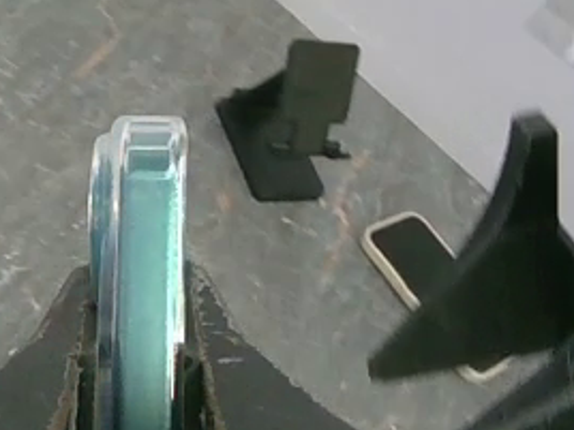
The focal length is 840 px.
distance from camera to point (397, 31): 0.90 m.
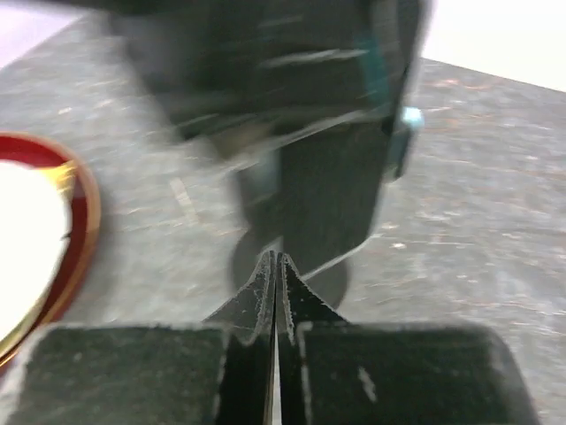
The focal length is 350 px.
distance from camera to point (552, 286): 0.33 m.
